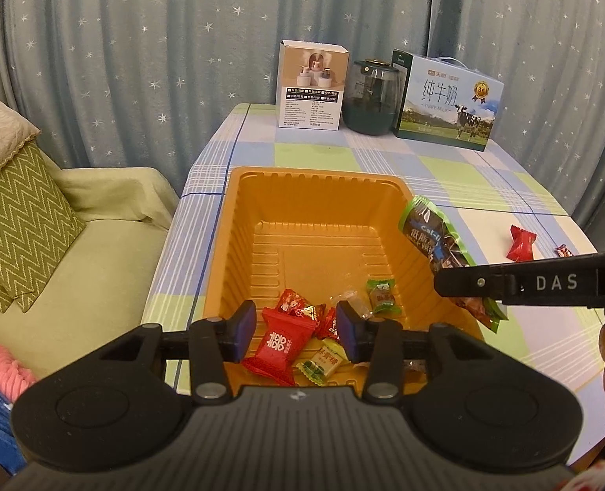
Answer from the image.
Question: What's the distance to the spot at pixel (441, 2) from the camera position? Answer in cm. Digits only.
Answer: 51.1

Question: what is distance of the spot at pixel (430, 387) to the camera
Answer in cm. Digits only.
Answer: 5.9

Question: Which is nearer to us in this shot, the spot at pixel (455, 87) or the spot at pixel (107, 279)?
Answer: spot at pixel (455, 87)

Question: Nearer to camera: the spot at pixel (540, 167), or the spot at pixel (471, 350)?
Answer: spot at pixel (471, 350)

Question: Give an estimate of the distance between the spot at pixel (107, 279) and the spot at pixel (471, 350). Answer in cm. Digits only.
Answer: 82.0

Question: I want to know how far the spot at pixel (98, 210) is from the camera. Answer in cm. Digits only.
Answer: 79.6

